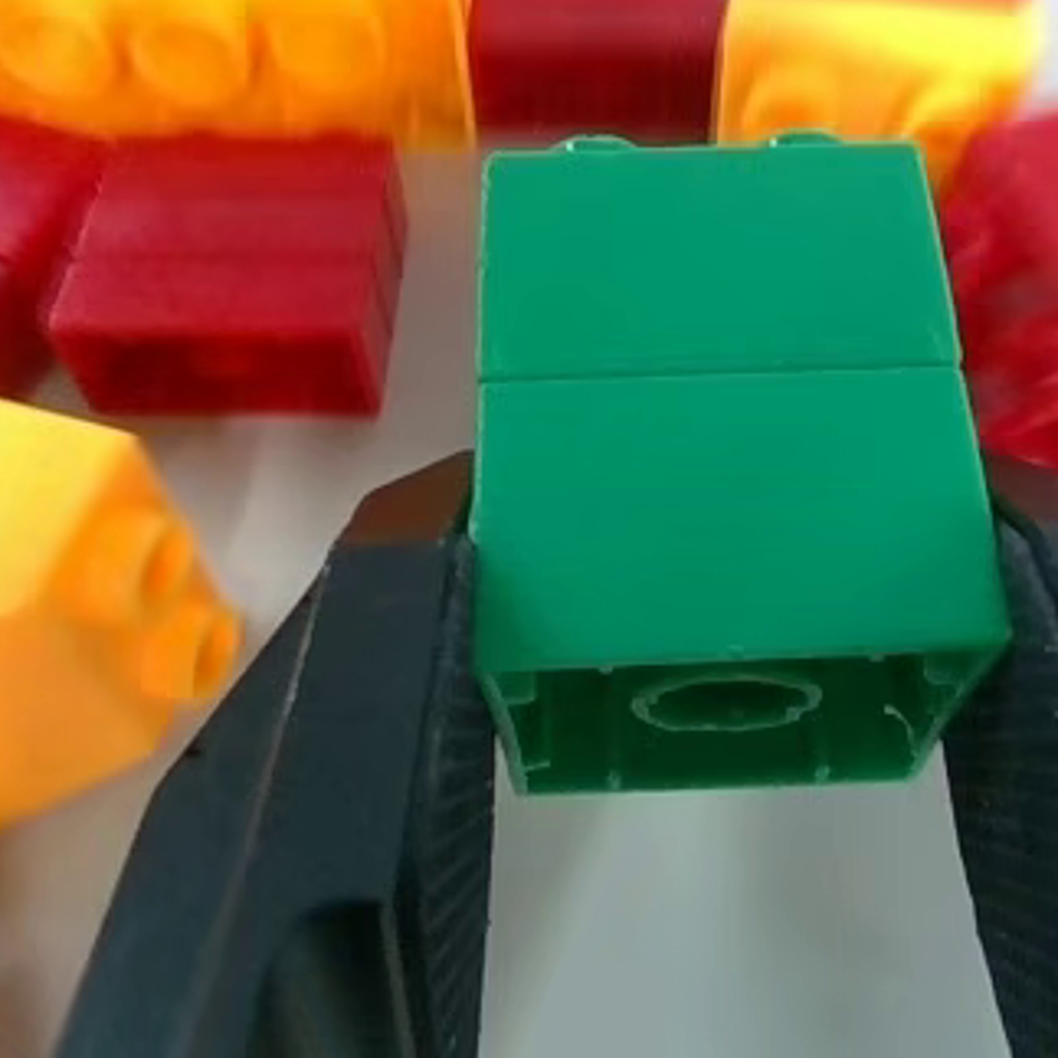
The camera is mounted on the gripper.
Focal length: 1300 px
What's the depth to the green block at (784, 253)? A rough figure will do. Say it as you would aloud.

four inches

